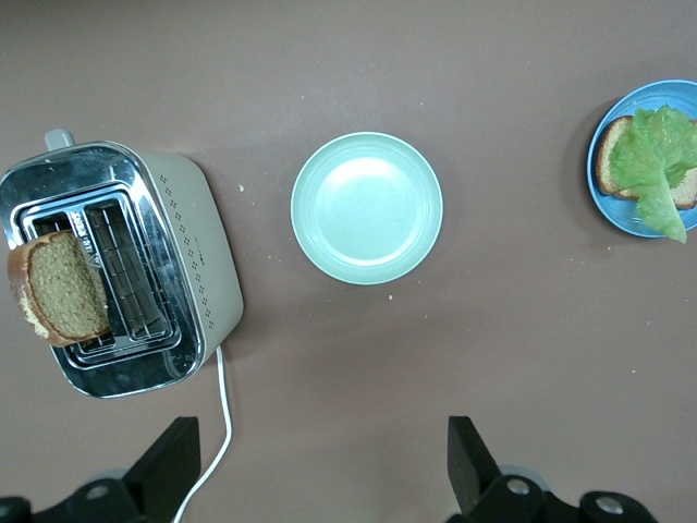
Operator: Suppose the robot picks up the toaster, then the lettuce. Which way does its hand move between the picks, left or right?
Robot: right
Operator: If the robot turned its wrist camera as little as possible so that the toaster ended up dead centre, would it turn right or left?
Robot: left
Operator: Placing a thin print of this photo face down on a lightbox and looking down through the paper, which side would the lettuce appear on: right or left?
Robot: left
